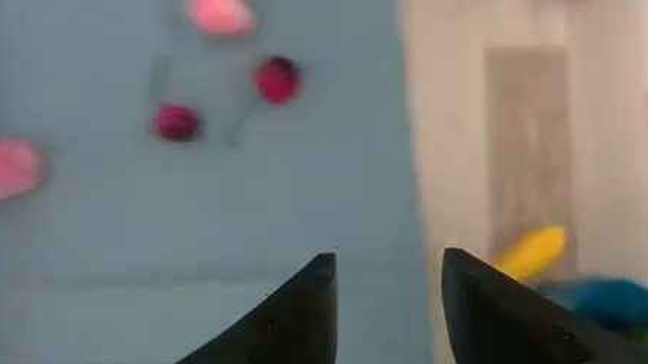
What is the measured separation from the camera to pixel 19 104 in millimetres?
267

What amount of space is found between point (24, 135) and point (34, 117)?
0.011 metres

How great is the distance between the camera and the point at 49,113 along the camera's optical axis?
266mm

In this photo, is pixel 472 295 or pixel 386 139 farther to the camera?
pixel 386 139

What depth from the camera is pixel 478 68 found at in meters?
0.261

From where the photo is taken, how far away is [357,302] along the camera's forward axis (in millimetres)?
252

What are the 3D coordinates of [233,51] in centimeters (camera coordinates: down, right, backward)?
(-7.2, -5.0, -26.6)

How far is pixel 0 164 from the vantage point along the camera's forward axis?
0.239 metres

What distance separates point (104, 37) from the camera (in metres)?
0.269

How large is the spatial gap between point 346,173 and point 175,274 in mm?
105

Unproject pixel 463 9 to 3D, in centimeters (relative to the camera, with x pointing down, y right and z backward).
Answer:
(-9.6, 7.8, -26.4)

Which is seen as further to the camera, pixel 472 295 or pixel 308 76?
pixel 308 76

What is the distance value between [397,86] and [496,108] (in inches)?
2.19

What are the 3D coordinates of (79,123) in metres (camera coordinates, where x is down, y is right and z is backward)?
(-0.032, -0.132, -0.265)

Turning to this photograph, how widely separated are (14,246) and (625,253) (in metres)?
0.328

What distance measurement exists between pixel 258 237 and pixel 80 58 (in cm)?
13.9

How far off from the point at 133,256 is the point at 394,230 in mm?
139

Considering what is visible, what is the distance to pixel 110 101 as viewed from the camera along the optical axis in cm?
26.5

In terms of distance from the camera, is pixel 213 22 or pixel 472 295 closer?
pixel 472 295

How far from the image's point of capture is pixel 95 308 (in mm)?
256

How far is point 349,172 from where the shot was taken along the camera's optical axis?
258 millimetres
